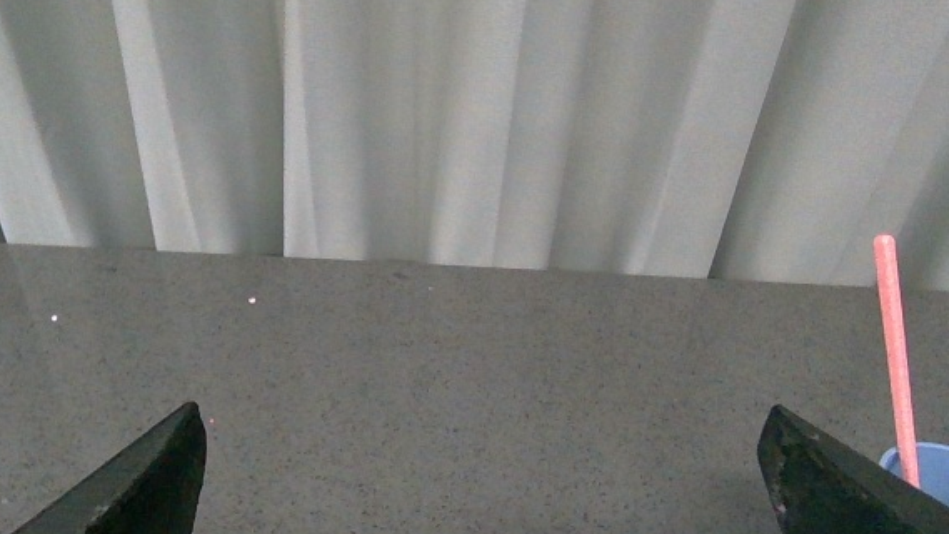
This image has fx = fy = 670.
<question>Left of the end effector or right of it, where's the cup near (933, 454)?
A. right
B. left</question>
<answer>A.</answer>
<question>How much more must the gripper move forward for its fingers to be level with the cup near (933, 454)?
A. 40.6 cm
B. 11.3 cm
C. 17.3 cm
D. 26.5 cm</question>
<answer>C.</answer>
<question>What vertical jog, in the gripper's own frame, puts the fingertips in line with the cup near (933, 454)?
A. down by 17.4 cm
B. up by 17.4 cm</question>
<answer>A.</answer>
